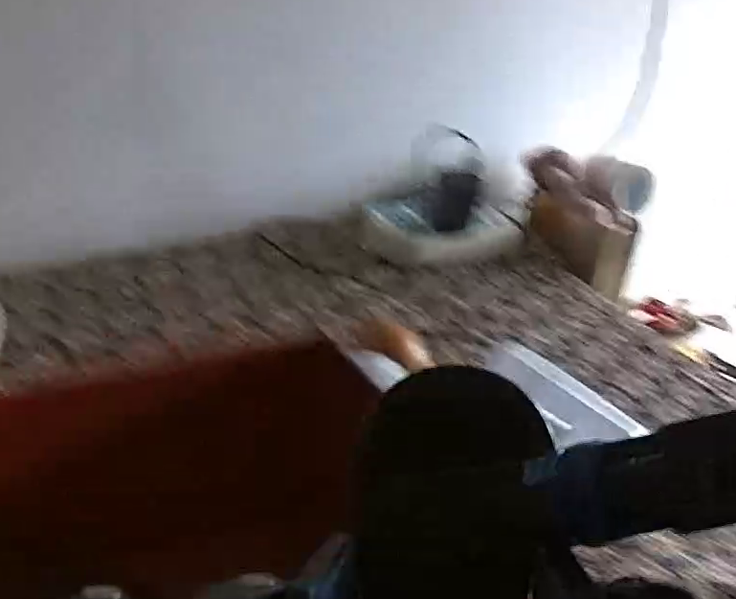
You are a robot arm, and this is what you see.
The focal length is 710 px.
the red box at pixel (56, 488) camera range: 33.9 centimetres.
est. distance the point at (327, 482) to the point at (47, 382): 17.5 centimetres.
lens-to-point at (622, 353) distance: 66.0 centimetres.
